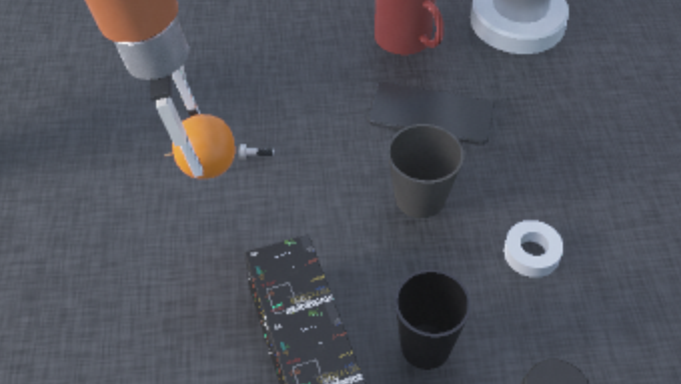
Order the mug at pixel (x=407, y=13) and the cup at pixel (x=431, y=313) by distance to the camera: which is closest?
the cup

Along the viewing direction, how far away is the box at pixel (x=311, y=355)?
approximately 84.5 cm

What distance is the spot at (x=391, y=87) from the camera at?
approximately 113.9 cm

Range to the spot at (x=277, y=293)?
approximately 88.5 cm

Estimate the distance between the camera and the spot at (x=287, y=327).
approximately 86.3 cm

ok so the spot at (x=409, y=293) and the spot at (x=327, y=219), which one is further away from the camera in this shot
the spot at (x=327, y=219)

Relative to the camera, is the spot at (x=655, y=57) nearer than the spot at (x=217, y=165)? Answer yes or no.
no

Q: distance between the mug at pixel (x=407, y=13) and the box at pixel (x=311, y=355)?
approximately 48.7 cm

